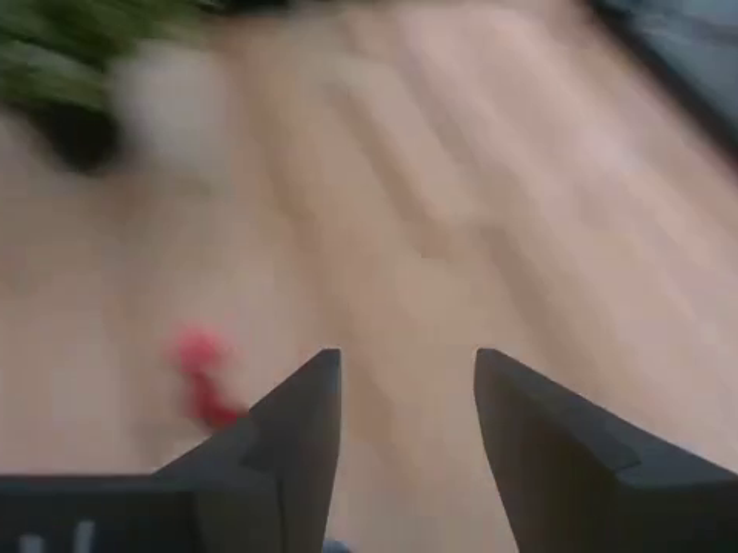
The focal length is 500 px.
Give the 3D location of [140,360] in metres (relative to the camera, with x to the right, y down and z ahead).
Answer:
(-0.138, 0.051, 0.300)

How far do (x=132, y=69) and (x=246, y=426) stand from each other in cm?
45.4

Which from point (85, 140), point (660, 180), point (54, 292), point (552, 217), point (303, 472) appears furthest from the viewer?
point (660, 180)

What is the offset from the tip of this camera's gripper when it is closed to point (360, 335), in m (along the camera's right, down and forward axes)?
(-0.016, 0.019, 0.214)

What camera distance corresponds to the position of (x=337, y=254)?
354 millimetres

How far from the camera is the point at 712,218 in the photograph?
16.16 inches

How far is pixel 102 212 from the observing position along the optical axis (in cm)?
35.2

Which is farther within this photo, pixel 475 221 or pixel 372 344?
pixel 475 221

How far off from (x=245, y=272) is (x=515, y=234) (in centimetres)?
20.3

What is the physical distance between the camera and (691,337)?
0.350m

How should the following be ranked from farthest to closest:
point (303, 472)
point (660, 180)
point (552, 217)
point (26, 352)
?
1. point (660, 180)
2. point (552, 217)
3. point (26, 352)
4. point (303, 472)

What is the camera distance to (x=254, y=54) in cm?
45.6

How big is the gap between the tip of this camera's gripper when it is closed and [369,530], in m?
0.196

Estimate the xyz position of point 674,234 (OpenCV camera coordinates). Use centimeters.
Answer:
(24.5, -3.4, 39.8)

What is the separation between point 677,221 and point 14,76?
0.459m

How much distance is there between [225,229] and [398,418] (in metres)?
0.178

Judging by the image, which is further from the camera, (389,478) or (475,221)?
(475,221)

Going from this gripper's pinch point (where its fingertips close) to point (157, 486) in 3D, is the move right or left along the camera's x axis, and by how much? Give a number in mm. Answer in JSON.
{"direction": "left", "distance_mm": 25}

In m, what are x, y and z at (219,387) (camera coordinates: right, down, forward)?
(-0.089, 0.067, 0.297)

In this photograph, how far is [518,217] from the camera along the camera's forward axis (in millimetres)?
389

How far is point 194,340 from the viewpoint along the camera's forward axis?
0.309 metres

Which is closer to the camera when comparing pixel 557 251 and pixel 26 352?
pixel 26 352

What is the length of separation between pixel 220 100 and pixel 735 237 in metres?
0.440

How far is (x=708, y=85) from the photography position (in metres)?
0.481

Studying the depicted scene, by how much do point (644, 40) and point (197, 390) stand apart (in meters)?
0.545

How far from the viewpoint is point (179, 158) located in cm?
38.4

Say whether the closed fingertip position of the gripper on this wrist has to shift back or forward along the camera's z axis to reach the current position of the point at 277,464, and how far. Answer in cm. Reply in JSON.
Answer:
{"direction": "back", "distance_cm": 5.0}
